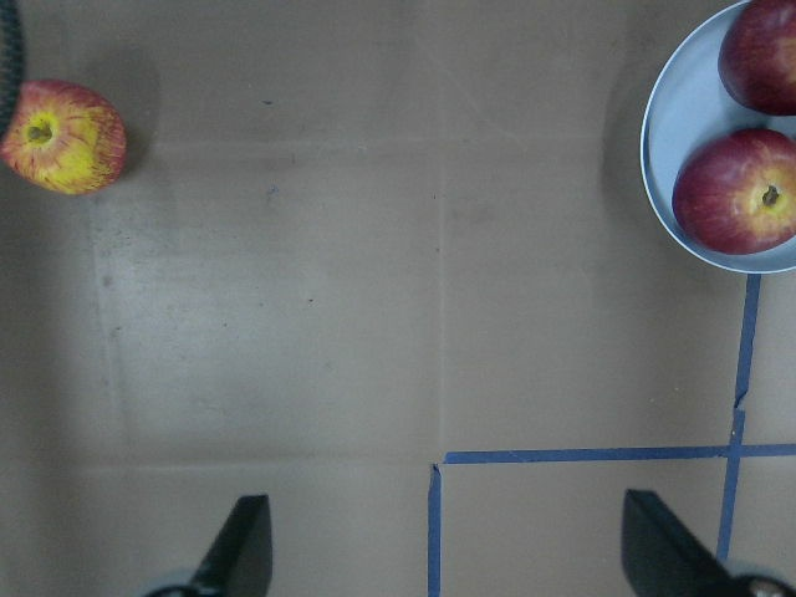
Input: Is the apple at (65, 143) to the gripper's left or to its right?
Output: Left.
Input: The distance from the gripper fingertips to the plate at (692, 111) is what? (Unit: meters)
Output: 0.353 meters.
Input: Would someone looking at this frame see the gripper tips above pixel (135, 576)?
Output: Yes.
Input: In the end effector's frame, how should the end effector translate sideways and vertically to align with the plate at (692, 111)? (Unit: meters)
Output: 0.187 meters right; 0.165 meters up.
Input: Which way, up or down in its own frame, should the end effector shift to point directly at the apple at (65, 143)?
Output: Up.
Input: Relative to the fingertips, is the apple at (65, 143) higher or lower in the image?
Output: Higher.
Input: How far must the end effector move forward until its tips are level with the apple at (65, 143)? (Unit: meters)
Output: 0.195 meters.
